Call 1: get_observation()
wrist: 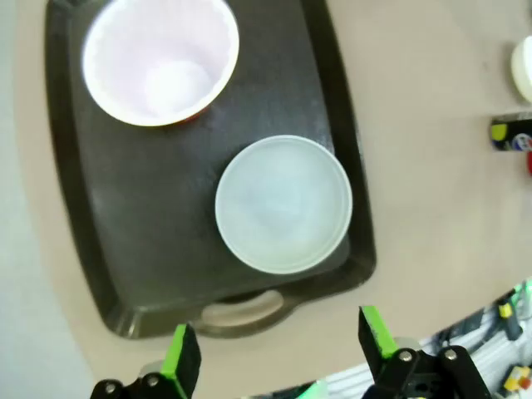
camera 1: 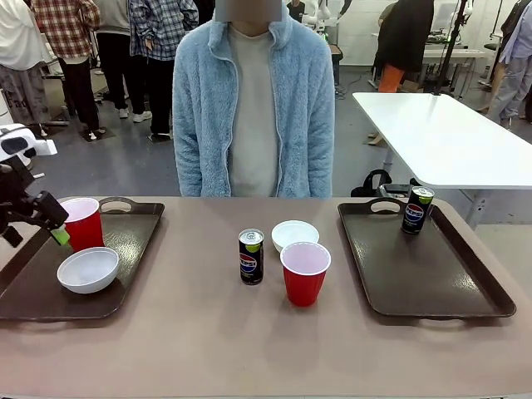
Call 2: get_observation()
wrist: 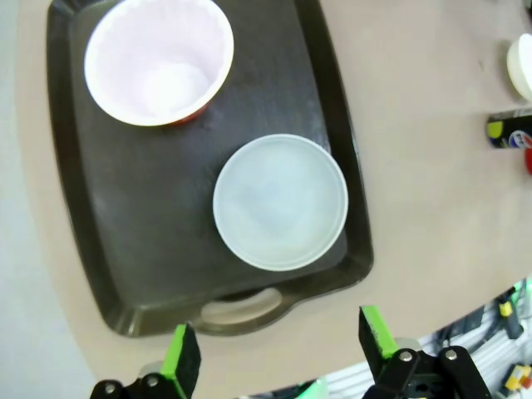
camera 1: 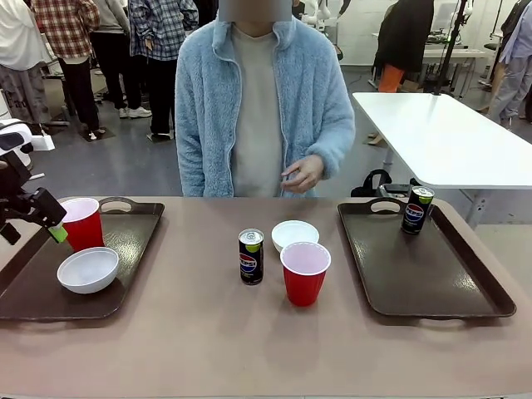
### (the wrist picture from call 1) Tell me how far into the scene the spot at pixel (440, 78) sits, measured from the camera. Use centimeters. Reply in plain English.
The range from the camera to the spot at pixel (440, 78) is 29.6 cm.

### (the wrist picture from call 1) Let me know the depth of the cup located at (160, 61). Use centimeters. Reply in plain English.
The distance from the camera to the cup located at (160, 61) is 23.4 cm.

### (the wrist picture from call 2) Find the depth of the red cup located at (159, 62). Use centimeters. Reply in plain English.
Along the camera's viewing axis, the red cup located at (159, 62) is 24.0 cm out.

